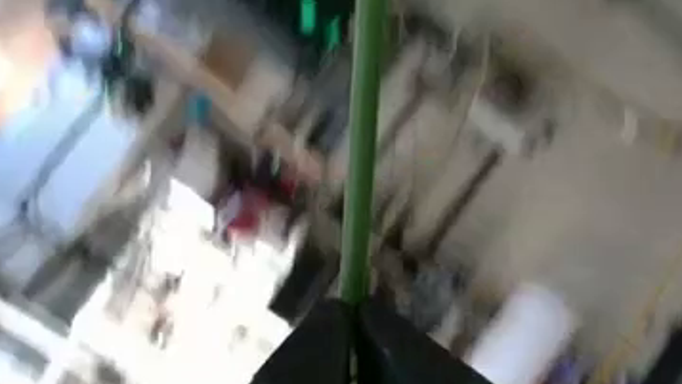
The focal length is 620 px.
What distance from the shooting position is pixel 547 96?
277.3 cm

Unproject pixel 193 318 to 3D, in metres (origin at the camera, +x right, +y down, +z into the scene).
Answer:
(-0.871, 0.743, 3.561)

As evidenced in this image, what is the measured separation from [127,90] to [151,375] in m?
1.62

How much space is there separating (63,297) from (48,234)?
1.206 feet

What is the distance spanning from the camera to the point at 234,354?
3576mm

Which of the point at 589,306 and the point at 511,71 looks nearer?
the point at 511,71

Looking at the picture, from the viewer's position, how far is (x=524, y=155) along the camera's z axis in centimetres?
332.2

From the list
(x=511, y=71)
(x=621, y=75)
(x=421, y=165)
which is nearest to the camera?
(x=621, y=75)

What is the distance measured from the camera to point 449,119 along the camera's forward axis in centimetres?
328.1

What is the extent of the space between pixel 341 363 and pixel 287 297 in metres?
2.64

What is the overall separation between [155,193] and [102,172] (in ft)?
1.02

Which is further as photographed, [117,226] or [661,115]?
[117,226]

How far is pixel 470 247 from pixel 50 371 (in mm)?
2352

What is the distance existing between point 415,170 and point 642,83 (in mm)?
1346

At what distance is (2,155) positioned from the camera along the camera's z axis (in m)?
3.23

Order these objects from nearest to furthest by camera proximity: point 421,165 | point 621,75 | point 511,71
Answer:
point 621,75
point 511,71
point 421,165

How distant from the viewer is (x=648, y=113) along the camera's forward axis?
241.5cm

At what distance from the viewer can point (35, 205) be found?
3.30m

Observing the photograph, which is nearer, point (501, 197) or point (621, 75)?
point (621, 75)

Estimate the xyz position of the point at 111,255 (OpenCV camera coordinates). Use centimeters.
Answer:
(-131.2, 35.9, 342.7)

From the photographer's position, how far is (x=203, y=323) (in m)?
3.57

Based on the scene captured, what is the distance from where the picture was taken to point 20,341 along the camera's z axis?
3.03 meters

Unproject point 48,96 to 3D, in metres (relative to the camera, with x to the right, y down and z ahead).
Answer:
(-1.540, -0.503, 3.164)
